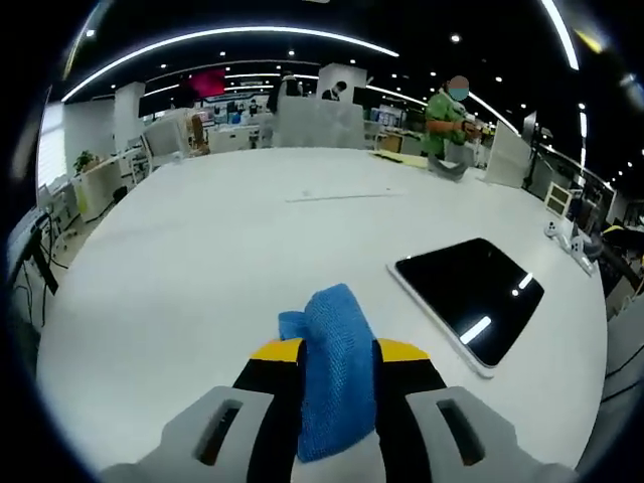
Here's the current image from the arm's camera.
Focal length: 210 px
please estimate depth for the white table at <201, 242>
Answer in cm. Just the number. 24.4
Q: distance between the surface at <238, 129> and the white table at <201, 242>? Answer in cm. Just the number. 253.0
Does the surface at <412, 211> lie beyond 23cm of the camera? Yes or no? Yes.
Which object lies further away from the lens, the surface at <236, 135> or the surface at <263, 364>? surface at <236, 135>
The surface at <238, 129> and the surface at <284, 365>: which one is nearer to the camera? surface at <284, 365>
